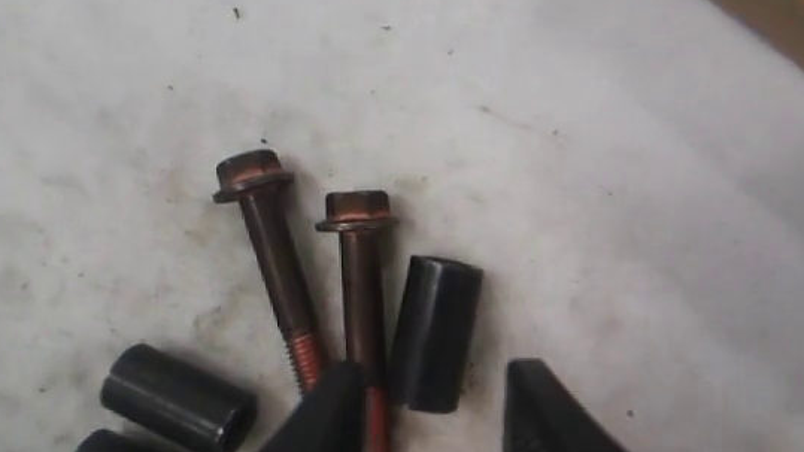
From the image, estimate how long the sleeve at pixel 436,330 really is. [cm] 3.5
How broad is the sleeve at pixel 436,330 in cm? 1.7
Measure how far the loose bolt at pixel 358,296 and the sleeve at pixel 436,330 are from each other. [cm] 2.2
